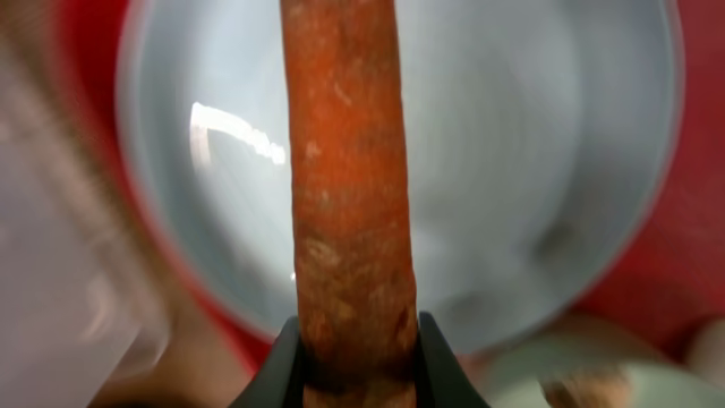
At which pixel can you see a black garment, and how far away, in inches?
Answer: There isn't a black garment in this view.
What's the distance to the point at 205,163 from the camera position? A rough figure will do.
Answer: 6 inches
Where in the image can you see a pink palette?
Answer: I don't see a pink palette.
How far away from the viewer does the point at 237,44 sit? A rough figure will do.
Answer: 5 inches
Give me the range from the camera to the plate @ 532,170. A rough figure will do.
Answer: 6 inches
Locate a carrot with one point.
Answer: 344,194
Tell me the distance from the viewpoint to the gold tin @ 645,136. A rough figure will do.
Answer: I don't see a gold tin.
